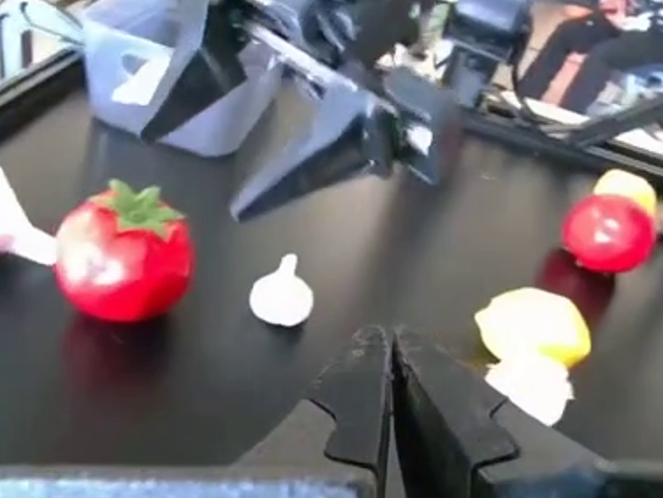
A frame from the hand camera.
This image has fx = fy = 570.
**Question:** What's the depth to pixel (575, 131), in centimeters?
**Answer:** ~64.2 cm.

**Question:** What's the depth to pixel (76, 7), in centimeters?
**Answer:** ~288.4 cm.

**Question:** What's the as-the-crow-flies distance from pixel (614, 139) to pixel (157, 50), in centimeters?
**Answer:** ~53.8 cm.

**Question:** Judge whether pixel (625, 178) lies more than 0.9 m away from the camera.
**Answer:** No.

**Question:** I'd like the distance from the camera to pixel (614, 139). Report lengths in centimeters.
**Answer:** ~68.0 cm.

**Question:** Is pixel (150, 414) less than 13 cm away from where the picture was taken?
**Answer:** No.

